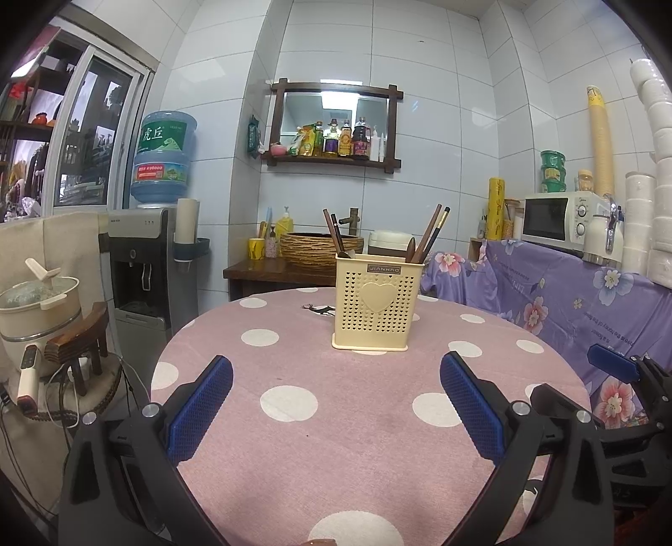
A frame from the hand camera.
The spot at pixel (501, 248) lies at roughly 109.3 cm from the camera.
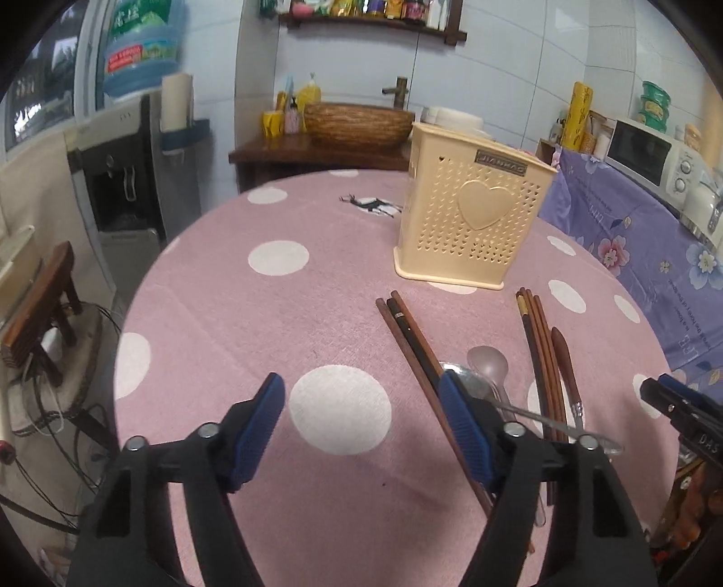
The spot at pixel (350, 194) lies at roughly 45.9 cm from the camera.
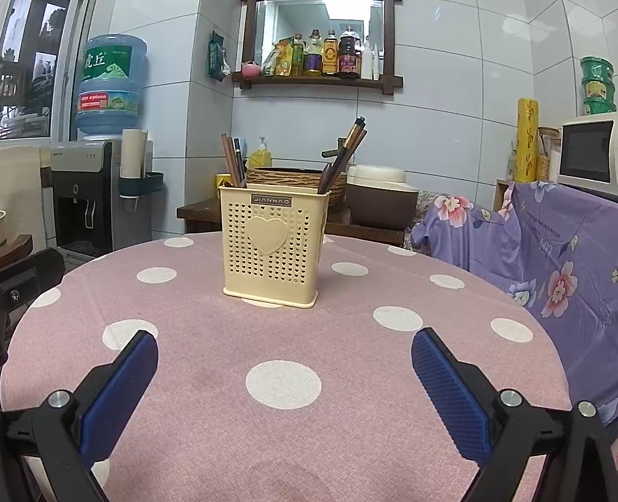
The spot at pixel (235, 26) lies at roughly 122.6 cm from the camera.
